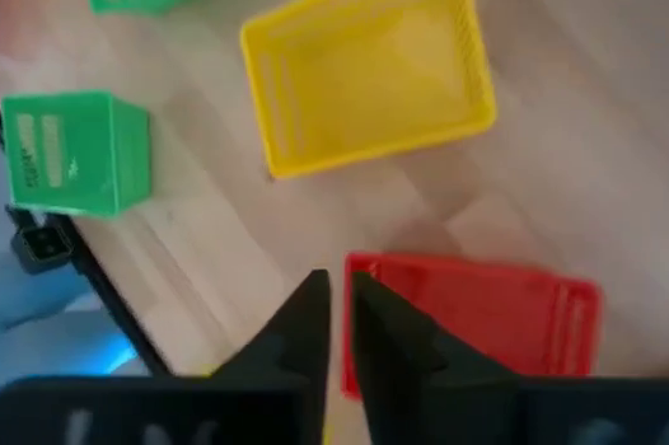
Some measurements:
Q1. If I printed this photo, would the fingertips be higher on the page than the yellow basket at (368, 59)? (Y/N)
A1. N

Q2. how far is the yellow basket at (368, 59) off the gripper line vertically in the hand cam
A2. 57 millimetres up

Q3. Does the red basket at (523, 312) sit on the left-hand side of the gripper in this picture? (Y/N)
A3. N

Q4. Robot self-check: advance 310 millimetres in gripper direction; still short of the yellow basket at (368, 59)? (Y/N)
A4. N

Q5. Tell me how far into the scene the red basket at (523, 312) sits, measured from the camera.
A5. 303 millimetres

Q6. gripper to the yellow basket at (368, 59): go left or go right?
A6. Right

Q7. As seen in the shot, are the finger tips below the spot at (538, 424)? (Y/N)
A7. N

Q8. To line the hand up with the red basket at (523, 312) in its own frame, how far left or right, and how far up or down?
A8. 153 millimetres right and 119 millimetres down

